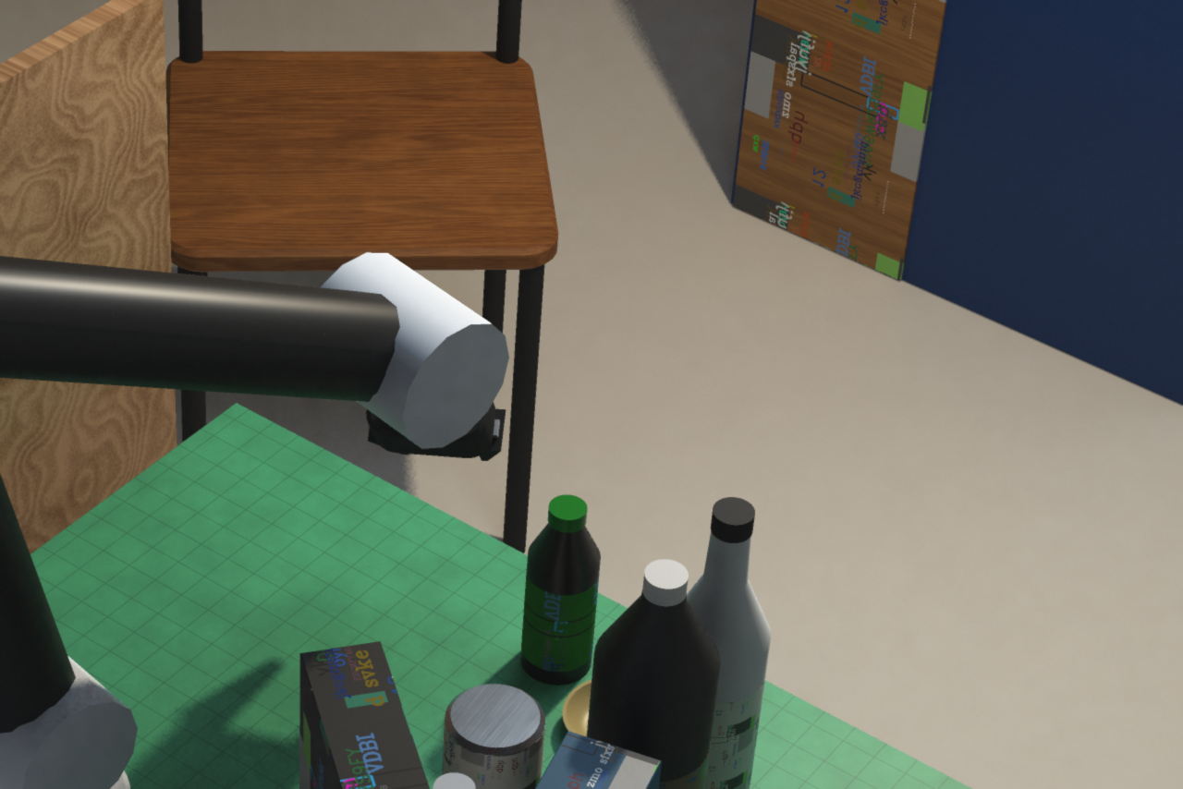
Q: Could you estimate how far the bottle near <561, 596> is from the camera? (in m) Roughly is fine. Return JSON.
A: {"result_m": 2.3}
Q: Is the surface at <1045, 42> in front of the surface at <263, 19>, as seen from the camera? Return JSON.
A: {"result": true}
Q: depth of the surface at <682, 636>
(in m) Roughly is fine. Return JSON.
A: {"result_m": 2.0}
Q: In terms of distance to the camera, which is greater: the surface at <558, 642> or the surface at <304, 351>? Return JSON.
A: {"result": "surface at <558, 642>"}
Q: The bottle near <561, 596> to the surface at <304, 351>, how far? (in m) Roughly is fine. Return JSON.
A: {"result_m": 0.4}
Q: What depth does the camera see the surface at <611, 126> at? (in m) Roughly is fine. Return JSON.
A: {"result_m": 4.3}
